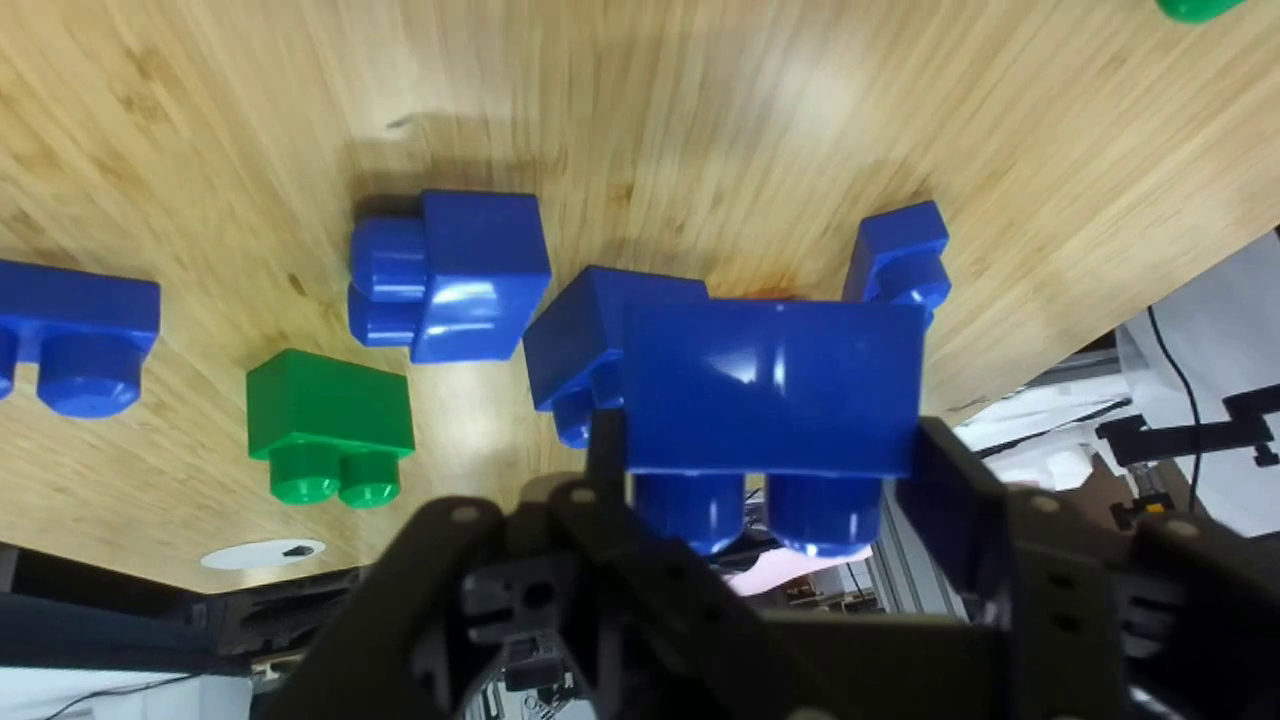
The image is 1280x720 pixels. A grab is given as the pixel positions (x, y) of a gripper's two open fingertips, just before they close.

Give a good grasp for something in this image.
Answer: [[293, 255], [562, 262]]

